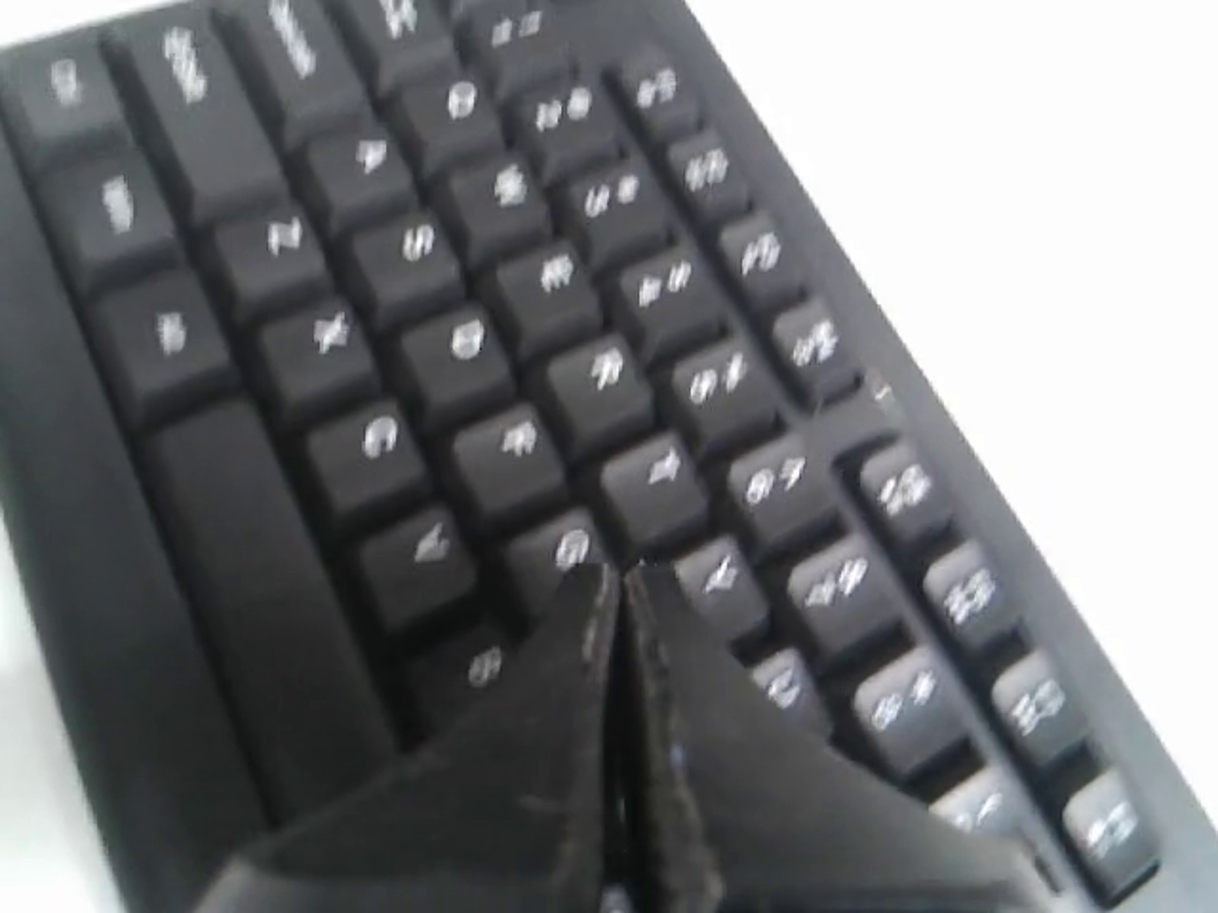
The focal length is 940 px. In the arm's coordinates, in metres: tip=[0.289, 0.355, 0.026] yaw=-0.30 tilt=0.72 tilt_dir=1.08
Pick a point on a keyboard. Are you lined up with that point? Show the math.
Keyboard: pixel (412, 309)
Spot straight below the gripper: (593, 689)
Offset right in the picture: about -0.032 m
Offset up in the picture: about 0.060 m
Picture right, in the arm's axes = (cos(yaw), sin(yaw)) = (cos(-0.30), sin(-0.30)) = (0.955, -0.296)
Picture up, in the arm's axes = (-sin(yaw), cos(yaw)) = (0.296, 0.955)
Move = offset right * picture right + offset up * picture up = -0.032 * (0.955, -0.296) + 0.060 * (0.296, 0.955) = (-0.013, 0.067) m
New position = tip + move = (0.289, 0.355) + (-0.013, 0.067) = (0.276, 0.422) m
Distance to move = sqrt((-0.013)^2 + 0.067^2) = 0.068 m
Lined up (within 0.02 m)? 0.068 >= 0.02, so no
